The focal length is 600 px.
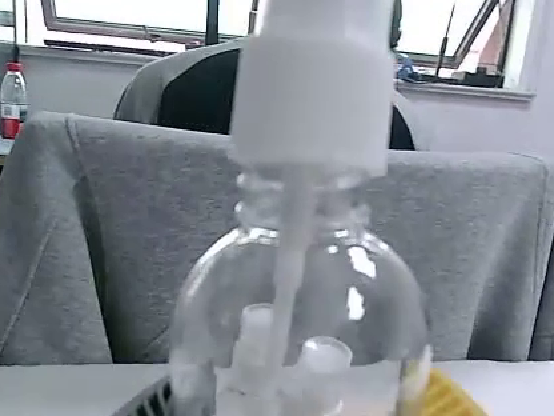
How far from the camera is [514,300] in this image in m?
0.53

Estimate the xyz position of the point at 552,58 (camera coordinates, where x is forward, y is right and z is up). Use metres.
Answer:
(2.453, 1.098, 0.595)

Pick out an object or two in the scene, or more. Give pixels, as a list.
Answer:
- clear bottle (300,332)

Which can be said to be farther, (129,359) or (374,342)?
(129,359)

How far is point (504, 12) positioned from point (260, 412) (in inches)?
105.42

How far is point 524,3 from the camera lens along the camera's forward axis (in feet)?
8.00

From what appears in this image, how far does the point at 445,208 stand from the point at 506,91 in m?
2.21

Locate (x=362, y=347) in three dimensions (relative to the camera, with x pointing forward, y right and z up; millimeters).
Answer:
(87, 13, -20)

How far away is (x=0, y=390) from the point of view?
16.91 inches

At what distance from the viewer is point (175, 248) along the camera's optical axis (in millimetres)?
482

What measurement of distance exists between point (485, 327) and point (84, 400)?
349mm

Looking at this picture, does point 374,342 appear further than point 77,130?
No

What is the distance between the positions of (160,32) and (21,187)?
1.94 m

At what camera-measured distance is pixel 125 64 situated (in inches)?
89.40

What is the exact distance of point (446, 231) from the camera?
1.636ft

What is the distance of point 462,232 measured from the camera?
1.645 ft

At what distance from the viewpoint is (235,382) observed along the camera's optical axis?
0.09m

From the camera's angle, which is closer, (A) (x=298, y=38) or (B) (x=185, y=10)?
(A) (x=298, y=38)
